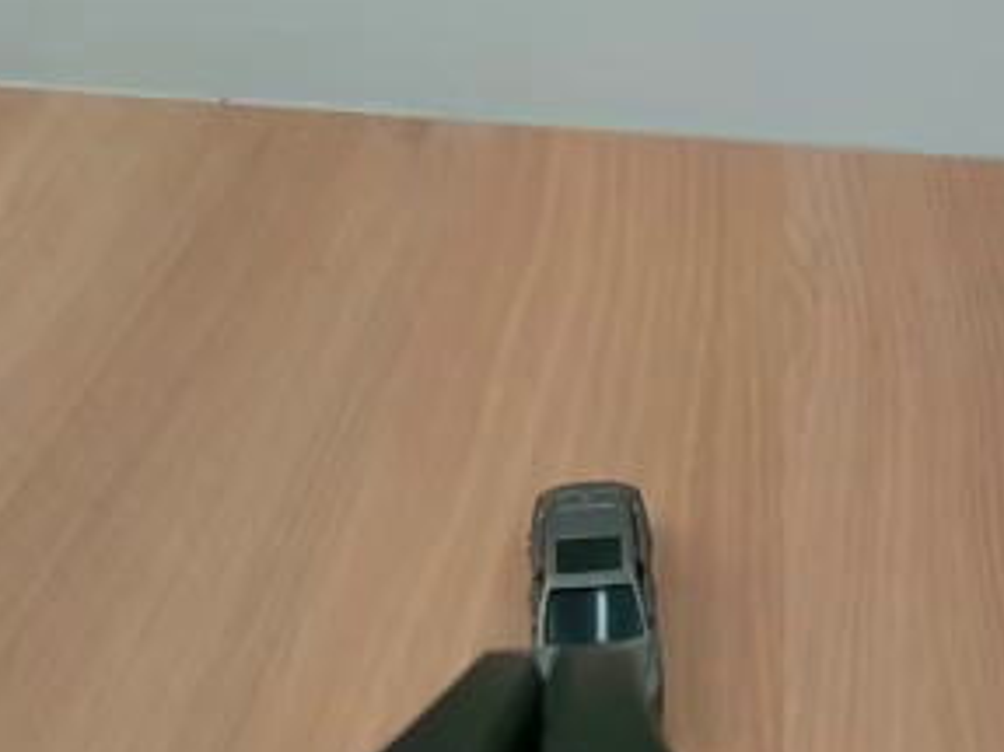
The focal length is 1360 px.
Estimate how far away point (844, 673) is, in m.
0.288
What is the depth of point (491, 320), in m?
0.386
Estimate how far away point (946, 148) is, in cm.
48.6
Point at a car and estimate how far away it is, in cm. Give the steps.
Location: (596, 599)
Edge pixels: (535, 602), (657, 598)
Apparent size = √((657 − 535)² + (602 − 598)²) = 122 px
Real size ≈ 2.5 cm
Depth = focal length × real size / apparent size = 1360 × 2.5 / 122 = 27.9 cm
